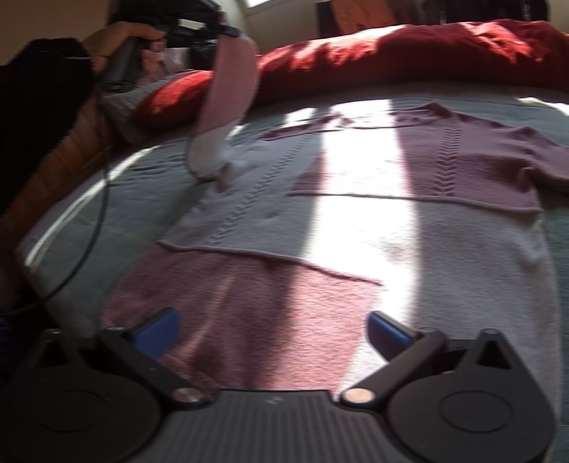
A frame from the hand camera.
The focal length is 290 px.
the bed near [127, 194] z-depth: 622 millimeters
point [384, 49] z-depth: 603 millimeters
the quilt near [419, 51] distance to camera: 561 millimeters
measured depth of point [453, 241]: 212 millimeters
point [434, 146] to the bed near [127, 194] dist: 642 millimeters
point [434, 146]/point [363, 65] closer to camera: point [434, 146]
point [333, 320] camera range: 200 millimeters
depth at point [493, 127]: 335 millimeters
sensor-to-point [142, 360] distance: 66 millimeters
